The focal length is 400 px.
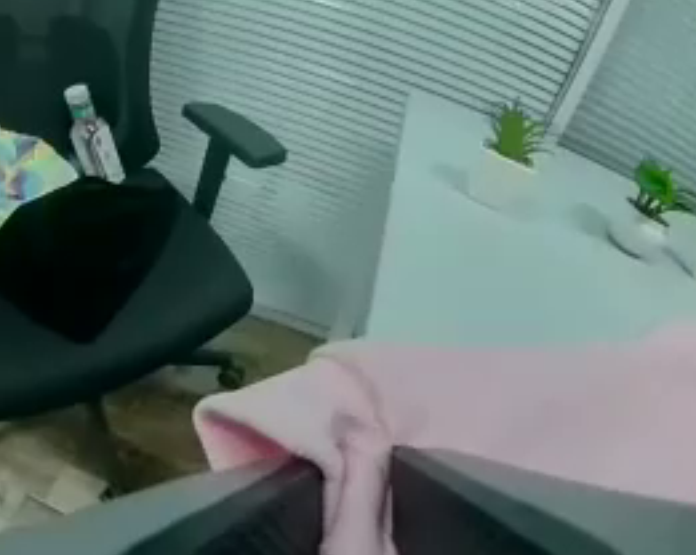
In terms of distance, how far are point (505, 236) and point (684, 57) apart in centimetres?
75.8

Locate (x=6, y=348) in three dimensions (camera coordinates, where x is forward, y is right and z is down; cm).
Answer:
(41.2, -42.7, 9.3)

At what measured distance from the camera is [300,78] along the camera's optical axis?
767 mm

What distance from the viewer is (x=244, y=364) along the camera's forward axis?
0.99 metres

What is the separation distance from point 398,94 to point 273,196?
37.5cm

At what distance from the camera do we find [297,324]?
1.16 metres

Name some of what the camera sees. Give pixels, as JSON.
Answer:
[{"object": "pink cuff", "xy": [345, 462]}]

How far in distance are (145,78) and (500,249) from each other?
0.74 metres

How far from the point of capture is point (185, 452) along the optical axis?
0.80 m

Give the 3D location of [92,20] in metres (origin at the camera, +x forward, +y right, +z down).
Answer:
(0.549, -0.445, -0.444)

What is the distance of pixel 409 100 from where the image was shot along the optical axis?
1.931 ft

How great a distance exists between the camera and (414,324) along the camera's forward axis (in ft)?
0.63

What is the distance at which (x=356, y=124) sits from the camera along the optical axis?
80.8 cm

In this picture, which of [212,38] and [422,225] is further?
[212,38]

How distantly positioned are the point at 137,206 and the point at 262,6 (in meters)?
0.46

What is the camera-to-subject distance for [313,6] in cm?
68.0

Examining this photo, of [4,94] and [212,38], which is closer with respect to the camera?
[4,94]

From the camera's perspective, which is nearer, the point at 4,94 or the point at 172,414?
the point at 4,94
